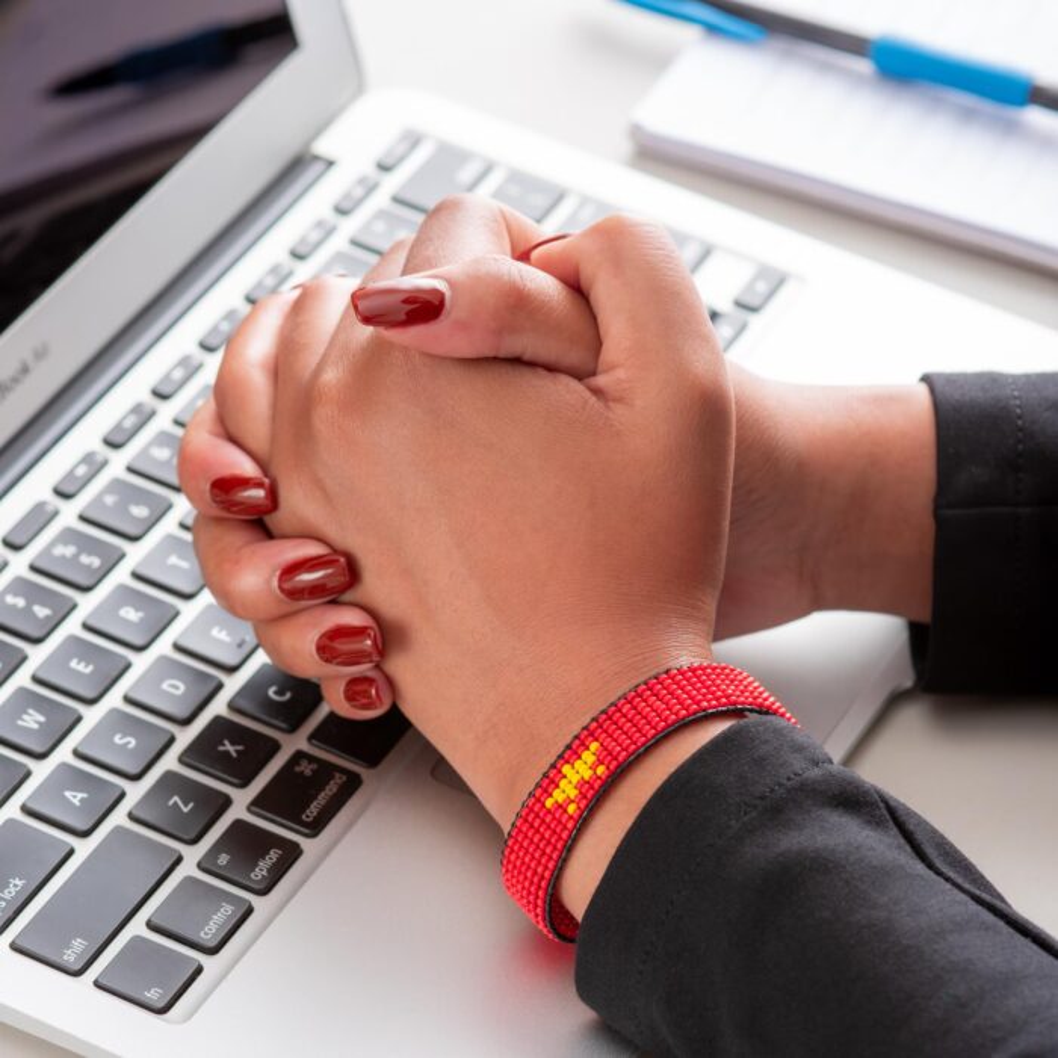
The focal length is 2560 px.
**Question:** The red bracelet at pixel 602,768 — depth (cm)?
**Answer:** It's 49.5 cm away.

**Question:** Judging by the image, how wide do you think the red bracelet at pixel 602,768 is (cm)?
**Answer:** I'd estimate 1.1 cm.

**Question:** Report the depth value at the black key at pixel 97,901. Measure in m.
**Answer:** Looks like 0.504 m.

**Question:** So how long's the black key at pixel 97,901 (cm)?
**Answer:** Approximately 3.3 cm.

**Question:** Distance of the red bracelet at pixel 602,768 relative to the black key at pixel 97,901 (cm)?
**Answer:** Approximately 10.3 cm.

